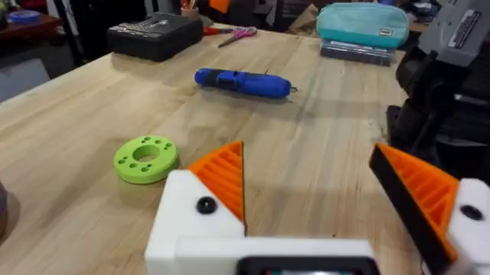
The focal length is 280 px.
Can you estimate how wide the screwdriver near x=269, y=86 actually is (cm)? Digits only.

4.2

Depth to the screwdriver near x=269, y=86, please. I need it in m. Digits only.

0.554

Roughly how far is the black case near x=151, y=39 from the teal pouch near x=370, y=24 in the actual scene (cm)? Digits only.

56.0

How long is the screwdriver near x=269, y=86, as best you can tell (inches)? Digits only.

8.8

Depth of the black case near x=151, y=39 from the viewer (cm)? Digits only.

68.7

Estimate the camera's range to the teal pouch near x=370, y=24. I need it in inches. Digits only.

28.6

